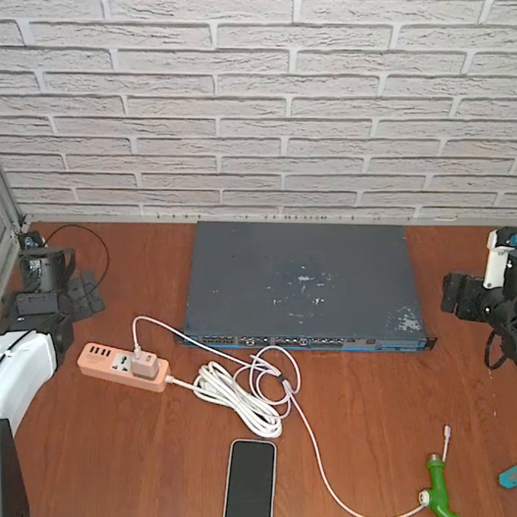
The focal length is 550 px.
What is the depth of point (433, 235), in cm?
121.9
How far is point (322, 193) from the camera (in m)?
1.213
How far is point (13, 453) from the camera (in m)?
0.471
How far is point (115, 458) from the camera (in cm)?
90.2
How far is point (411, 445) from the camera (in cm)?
91.3
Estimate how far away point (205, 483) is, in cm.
87.2
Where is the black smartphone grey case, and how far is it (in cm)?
(249, 510), 83.6 cm
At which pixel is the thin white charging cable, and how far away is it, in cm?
(288, 400), 95.1 cm
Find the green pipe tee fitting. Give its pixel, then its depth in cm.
(438, 493), 84.7 cm
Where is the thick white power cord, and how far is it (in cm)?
(213, 381), 93.3 cm
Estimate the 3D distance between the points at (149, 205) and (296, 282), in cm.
39.4
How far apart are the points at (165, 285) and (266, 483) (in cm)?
44.9
